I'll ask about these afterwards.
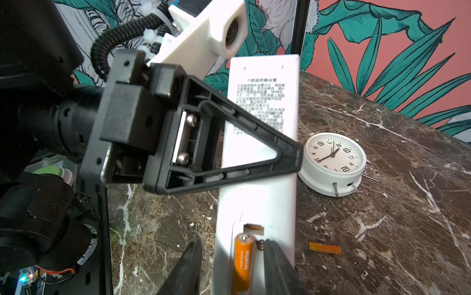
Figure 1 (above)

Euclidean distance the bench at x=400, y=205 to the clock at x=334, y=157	12.8 cm.
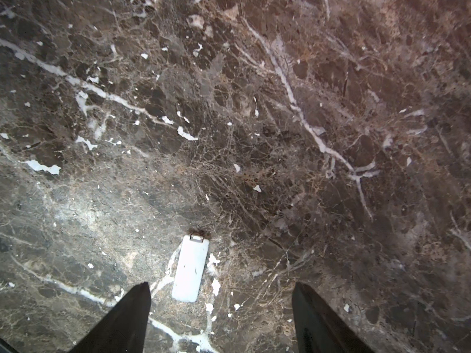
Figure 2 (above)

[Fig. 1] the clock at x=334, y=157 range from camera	32.4 cm.
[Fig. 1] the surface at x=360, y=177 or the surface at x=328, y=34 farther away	The surface at x=328, y=34.
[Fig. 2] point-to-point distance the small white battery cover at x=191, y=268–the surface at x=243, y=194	8.3 cm.
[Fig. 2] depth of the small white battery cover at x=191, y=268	18.2 cm.
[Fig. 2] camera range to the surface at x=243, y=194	19.8 cm.
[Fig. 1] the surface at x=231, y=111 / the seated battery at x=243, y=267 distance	8.2 cm.
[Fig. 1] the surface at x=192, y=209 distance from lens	31.8 cm.
